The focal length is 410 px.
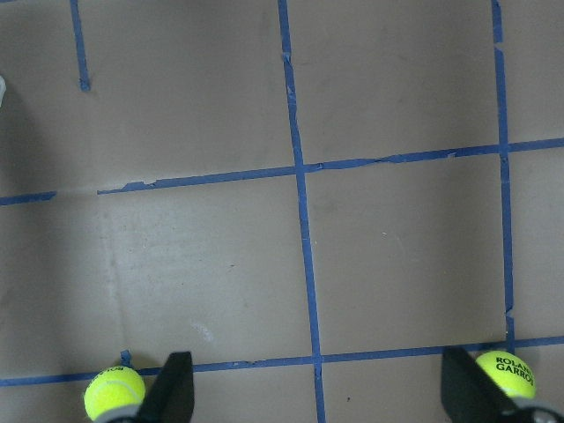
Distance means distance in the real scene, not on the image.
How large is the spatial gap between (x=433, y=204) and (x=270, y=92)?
0.232 metres

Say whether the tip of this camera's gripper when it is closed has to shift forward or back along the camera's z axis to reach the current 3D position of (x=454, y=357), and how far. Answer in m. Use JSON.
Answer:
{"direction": "back", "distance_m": 0.023}

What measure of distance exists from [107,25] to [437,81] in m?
0.387

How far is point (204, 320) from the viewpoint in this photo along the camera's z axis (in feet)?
1.680

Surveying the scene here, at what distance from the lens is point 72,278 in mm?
514

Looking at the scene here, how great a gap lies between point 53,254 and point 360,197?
0.389 metres

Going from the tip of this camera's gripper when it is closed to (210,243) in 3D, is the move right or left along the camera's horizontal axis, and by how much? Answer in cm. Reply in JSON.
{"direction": "left", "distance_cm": 10.5}

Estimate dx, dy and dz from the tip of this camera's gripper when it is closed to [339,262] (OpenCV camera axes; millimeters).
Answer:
(53, 5, 335)

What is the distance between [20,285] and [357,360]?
438 millimetres

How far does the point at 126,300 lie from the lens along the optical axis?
51.4 centimetres

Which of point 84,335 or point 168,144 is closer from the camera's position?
point 168,144

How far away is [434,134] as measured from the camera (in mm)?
472

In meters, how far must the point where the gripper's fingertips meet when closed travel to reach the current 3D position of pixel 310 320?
0.355

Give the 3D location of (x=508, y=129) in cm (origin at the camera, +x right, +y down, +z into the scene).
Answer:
(25.4, -9.2, 46.7)

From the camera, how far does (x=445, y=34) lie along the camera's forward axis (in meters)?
0.458

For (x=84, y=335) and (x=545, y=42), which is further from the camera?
(x=84, y=335)

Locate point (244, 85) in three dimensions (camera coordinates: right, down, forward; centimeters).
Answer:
(-5.0, -14.4, 47.5)

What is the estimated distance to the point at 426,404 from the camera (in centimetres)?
51.2

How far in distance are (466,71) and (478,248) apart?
20.6 centimetres

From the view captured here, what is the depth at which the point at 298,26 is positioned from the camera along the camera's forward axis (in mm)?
465

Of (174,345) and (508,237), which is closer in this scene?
(508,237)

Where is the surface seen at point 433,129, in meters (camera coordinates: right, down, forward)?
(0.169, -0.091, 0.471)

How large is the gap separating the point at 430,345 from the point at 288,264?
0.663ft

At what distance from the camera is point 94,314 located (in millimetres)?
518

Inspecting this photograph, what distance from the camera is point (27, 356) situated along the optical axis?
53.0 cm
